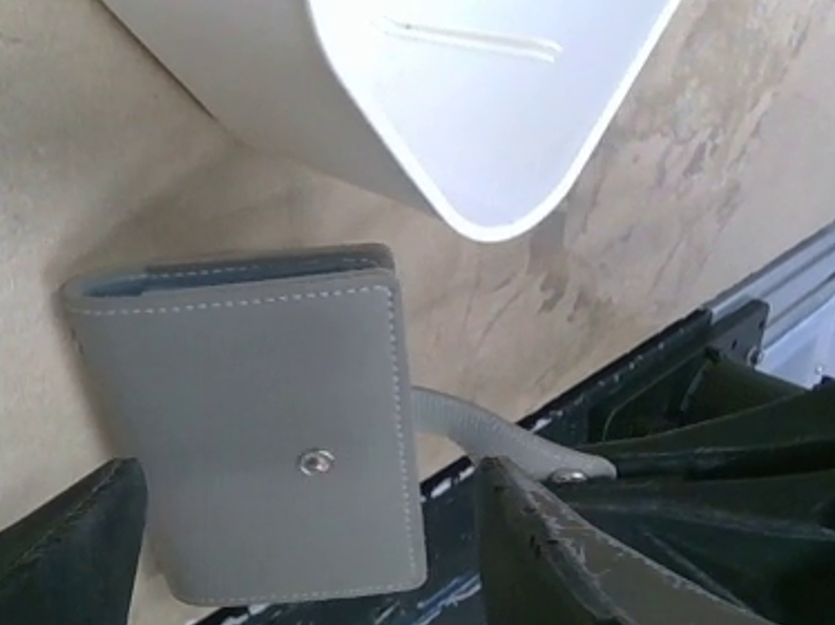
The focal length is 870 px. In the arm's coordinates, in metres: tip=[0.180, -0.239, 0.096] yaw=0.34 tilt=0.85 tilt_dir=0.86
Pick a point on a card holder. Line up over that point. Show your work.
Card holder: pixel (248, 376)
Going straight down, the gripper lands at: (75, 330)
Offset right in the picture ≈ 0.029 m
Offset up in the picture ≈ -0.012 m
Picture right, in the arm's axes = (cos(yaw), sin(yaw)) = (cos(0.34), sin(0.34)) = (0.943, 0.333)
Picture up, in the arm's axes = (-sin(yaw), cos(yaw)) = (-0.333, 0.943)
Move = offset right × picture right + offset up × picture up = 0.029 × (0.943, 0.333) + (-0.012) × (-0.333, 0.943) = (0.031, -0.002) m
New position = tip + move = (0.180, -0.239) + (0.031, -0.002) = (0.211, -0.241) m
Distance to move = √(0.031² + (-0.002)²) = 0.031 m
Lined up before moving (within 0.02 m)? 0.031 ≥ 0.02, so no
